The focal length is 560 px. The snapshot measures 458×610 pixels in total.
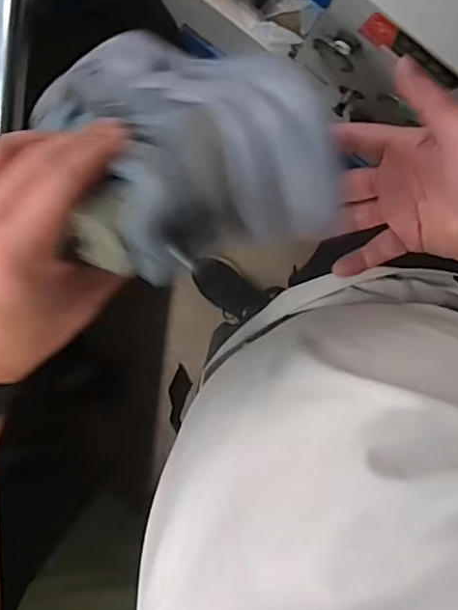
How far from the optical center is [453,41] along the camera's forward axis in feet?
1.65

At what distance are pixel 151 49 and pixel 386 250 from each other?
0.21 meters

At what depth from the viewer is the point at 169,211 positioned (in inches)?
10.14

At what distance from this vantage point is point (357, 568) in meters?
0.24

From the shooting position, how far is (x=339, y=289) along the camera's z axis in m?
0.47

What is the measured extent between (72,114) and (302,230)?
18.4cm

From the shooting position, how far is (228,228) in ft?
0.92

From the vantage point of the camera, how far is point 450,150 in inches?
12.08

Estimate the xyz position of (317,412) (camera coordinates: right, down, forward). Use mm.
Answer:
(48, 53, 297)

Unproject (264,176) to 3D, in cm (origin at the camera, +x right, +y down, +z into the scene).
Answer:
(1.9, -6.6, 27.0)

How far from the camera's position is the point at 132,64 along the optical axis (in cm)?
36.0

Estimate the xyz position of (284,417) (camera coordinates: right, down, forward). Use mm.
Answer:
(32, 57, 309)

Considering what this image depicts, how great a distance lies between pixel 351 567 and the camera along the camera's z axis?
246 mm

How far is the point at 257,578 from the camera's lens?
26.8cm

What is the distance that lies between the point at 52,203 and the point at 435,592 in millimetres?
229

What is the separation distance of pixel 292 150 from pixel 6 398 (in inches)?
7.96
